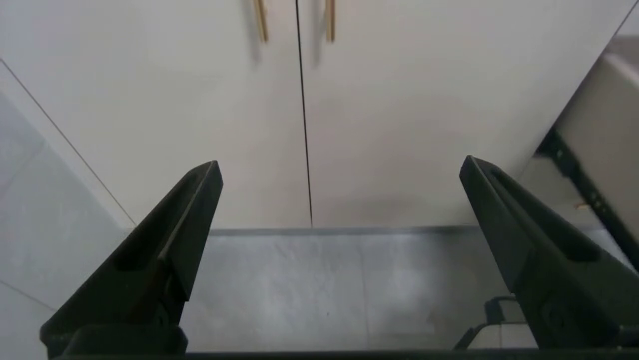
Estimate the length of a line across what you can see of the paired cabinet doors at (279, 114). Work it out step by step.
Real span: about 75.7 cm
Endpoints: (48, 114), (558, 114)
Span in the image = 558 - 48 = 510 px
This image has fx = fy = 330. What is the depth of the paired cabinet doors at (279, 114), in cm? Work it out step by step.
Depth = focal length * real span / span in the image = 330 * 75.7 / 510 = 49.0 cm
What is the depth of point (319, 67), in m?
0.421
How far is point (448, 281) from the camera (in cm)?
74.0
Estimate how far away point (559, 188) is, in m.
0.616
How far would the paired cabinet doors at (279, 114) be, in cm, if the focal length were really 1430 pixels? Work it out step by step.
Depth = focal length * real span / span in the image = 1430 * 75.7 / 510 = 212.3 cm
